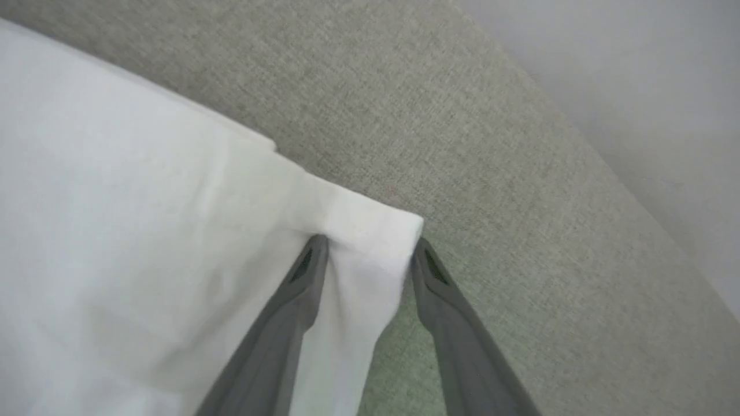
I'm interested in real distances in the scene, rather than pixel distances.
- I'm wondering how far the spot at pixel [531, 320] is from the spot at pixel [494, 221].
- 5.0 cm
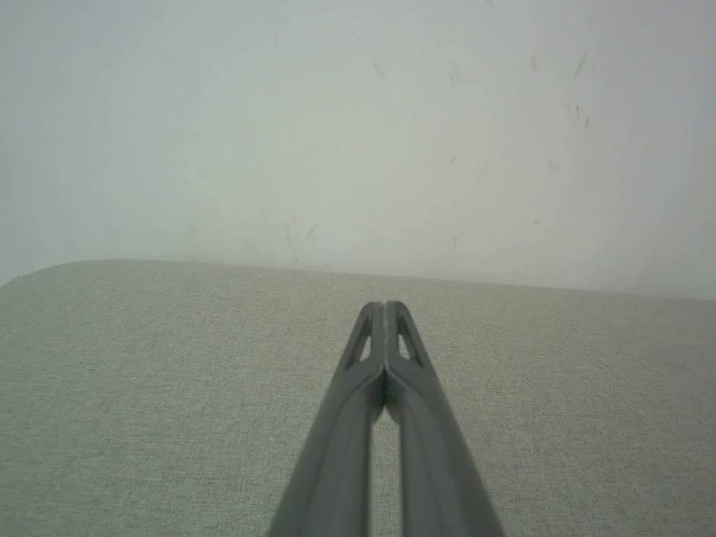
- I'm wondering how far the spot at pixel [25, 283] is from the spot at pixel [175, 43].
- 32.0 cm
